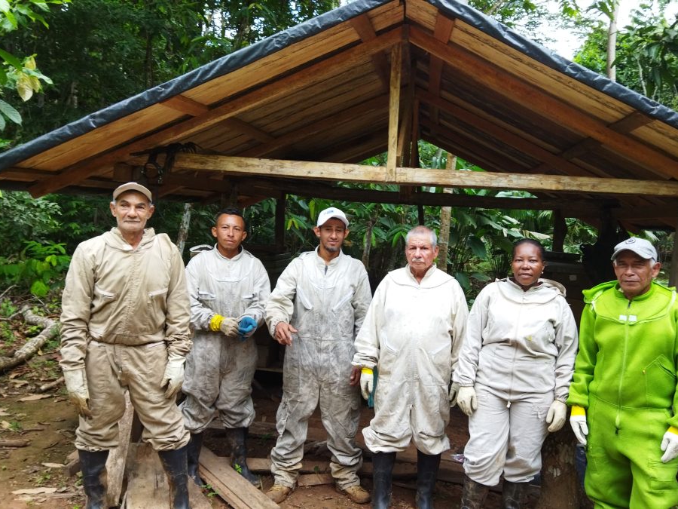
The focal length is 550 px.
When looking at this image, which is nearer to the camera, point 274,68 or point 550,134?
point 274,68

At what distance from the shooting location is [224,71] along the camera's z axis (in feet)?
10.9

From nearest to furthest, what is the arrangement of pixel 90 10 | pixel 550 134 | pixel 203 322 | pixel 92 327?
pixel 92 327
pixel 203 322
pixel 550 134
pixel 90 10

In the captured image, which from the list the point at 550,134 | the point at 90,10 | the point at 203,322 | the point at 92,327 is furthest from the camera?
the point at 90,10

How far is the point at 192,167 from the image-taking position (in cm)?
434

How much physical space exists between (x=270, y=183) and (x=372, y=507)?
4057 millimetres

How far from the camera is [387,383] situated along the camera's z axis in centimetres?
367

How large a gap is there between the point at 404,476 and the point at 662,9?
13.2 metres

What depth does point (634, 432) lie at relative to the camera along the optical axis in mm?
2896

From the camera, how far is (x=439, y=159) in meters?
10.4

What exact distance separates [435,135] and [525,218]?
3918 millimetres

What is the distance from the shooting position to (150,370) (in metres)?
3.41

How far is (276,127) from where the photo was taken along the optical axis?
5234mm

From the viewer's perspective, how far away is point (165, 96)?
3383 mm

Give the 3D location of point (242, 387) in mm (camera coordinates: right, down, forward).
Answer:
(-715, 989, 4156)

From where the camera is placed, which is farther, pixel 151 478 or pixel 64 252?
pixel 64 252

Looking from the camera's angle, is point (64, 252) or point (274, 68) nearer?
point (274, 68)

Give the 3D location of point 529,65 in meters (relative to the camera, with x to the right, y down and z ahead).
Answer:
(1.16, -1.14, 3.30)

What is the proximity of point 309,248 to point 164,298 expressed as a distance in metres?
7.98

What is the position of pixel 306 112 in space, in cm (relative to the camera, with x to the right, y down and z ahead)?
(-30, -131, 513)

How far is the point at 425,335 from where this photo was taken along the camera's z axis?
360 cm

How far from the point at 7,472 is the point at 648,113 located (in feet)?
17.2

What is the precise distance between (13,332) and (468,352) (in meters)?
6.88
